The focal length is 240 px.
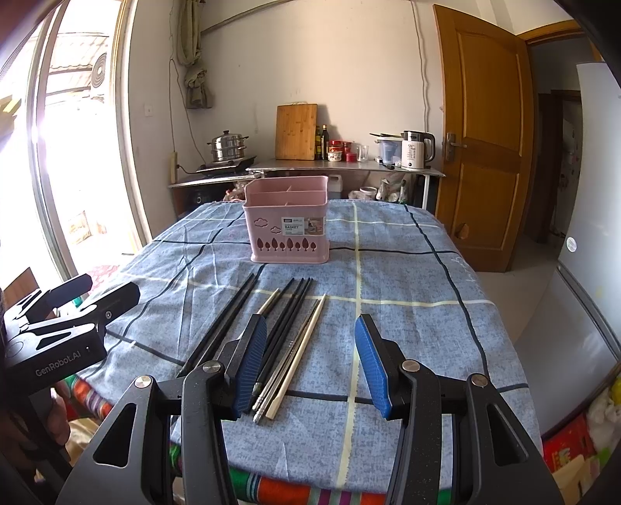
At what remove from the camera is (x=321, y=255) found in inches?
17.15

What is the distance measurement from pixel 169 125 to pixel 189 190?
0.55 metres

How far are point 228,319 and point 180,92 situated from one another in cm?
190.6

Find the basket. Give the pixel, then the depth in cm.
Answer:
(287, 225), 40.8 cm

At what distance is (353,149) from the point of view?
161.9 cm

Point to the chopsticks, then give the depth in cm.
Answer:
[280, 330], 29.5 cm

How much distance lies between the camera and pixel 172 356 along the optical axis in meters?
0.25

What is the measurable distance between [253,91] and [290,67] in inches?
13.87

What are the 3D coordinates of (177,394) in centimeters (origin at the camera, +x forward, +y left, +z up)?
(6.4, 4.5, -4.6)

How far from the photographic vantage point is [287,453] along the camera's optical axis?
0.16 meters

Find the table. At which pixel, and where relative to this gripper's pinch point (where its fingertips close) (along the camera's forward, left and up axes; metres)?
[407, 272], offset (0.257, -0.168, 0.016)

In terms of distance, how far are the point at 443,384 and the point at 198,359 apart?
0.27m

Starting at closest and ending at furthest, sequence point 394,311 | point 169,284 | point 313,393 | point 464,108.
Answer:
point 313,393
point 394,311
point 169,284
point 464,108

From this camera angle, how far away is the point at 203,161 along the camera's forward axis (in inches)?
71.12

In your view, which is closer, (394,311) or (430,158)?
(394,311)

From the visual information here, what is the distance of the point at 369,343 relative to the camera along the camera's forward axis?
0.308 feet

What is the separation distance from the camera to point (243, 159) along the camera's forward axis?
1477mm

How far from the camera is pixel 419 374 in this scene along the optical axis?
70 millimetres

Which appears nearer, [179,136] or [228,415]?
[228,415]

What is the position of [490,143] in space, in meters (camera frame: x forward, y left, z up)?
(1.078, -1.186, 0.765)
